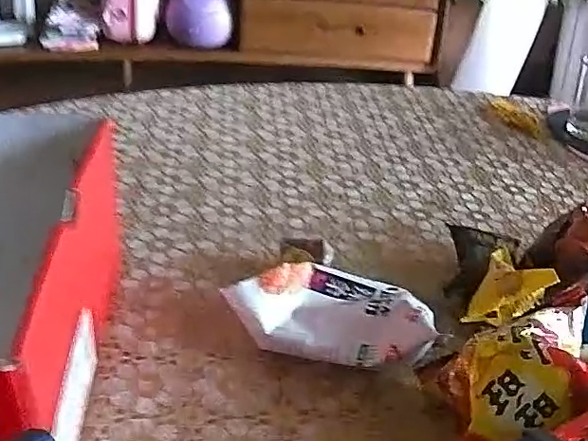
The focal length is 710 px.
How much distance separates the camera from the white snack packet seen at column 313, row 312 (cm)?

39.5

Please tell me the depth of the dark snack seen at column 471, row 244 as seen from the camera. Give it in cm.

45.8

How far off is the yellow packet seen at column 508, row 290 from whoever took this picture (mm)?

403

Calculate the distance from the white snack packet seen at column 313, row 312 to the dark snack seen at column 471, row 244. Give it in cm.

13.1

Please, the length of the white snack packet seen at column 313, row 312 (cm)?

12.1

